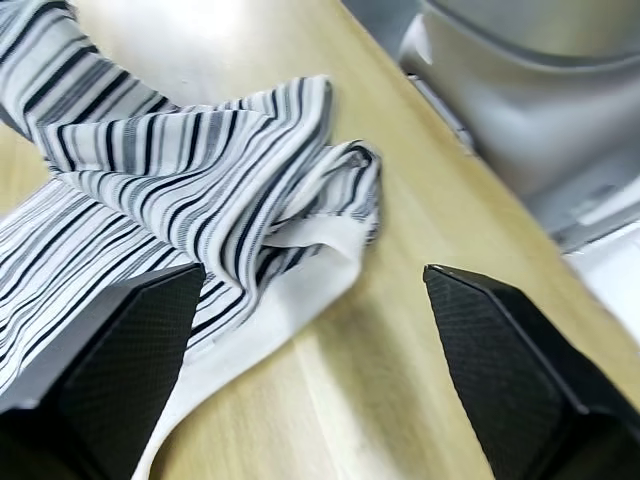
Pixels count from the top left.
Question: What depth does the camera see the surface at x=271, y=208 at? No need to be exact. Tell me briefly.
Answer: 15 cm from the camera.

Question: depth of the surface at x=13, y=296
No need to be exact. Tell me briefly.
Answer: Maybe 21 cm.

Question: what is distance of the surface at x=127, y=298 to the camera
No need to be exact. Tell me briefly.
Answer: Looks like 7 cm.

Question: How far is the surface at x=191, y=98 from me, looking through this camera? No need to be exact. Tell me briefly.
Answer: 23 cm or so.

